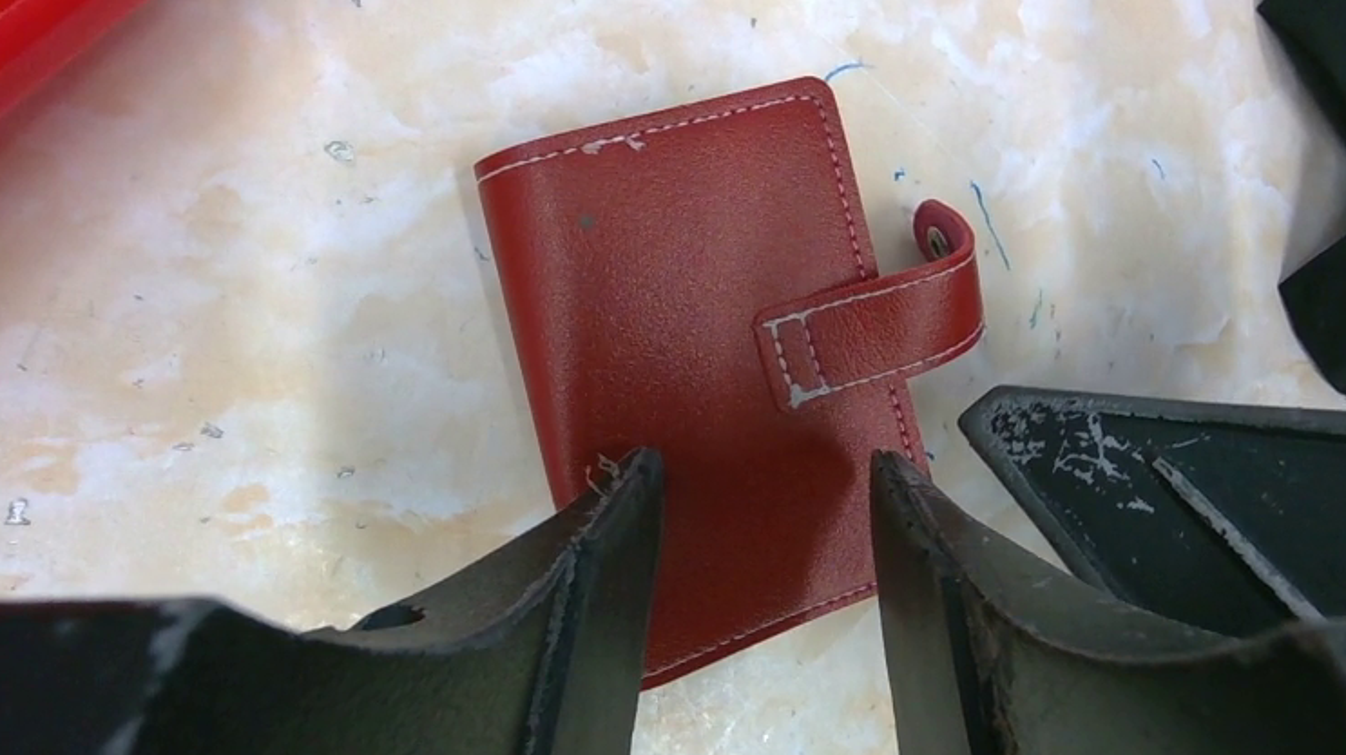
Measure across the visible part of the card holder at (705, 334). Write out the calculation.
Real size: about 10.3 cm
Opposite edges: (698, 103), (824, 613)
Apparent size = sqrt((824 - 698)^2 + (613 - 103)^2) = 525 px
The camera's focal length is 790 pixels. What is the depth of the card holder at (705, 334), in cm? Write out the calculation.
Depth = focal length * real size / apparent size = 790 * 10.3 / 525 = 15.5 cm
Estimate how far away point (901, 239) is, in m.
0.193
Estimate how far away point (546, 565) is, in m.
0.089
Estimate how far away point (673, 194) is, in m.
0.146
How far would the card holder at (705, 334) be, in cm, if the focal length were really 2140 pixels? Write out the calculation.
Depth = focal length * real size / apparent size = 2140 * 10.3 / 525 = 42.0 cm
